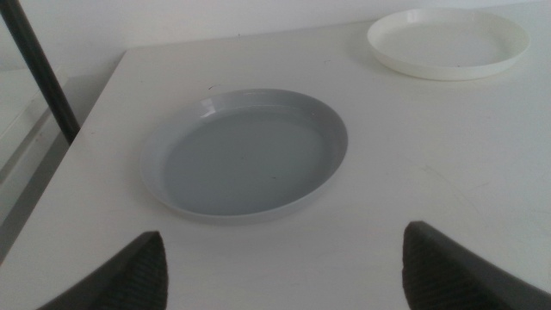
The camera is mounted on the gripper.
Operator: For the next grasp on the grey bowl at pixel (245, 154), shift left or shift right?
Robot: Left.
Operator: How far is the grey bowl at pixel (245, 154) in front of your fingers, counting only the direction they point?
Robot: 253 mm.
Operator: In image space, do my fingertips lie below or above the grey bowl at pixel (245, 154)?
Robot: Below.
